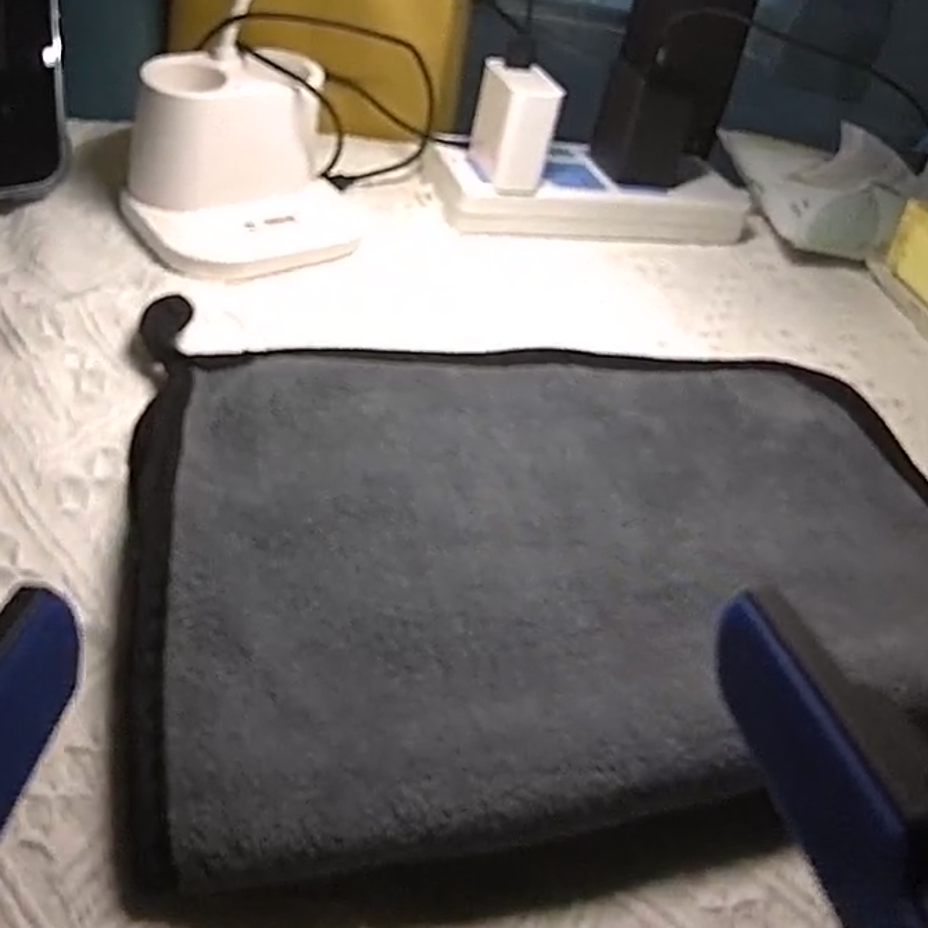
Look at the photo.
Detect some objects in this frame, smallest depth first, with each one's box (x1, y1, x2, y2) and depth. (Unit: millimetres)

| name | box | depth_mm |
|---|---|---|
| white power adapter | [469, 57, 565, 196] | 406 |
| white power strip | [426, 144, 752, 246] | 442 |

